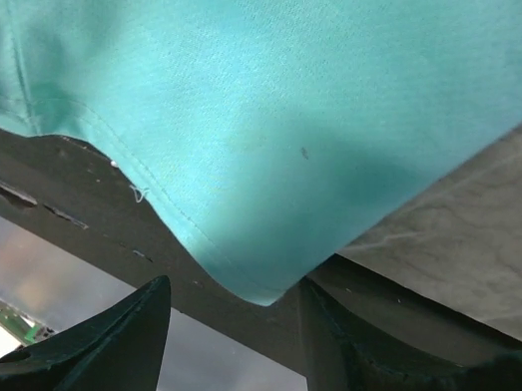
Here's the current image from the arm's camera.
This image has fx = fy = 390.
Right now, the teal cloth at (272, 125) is 0.07 m from the gripper tips.
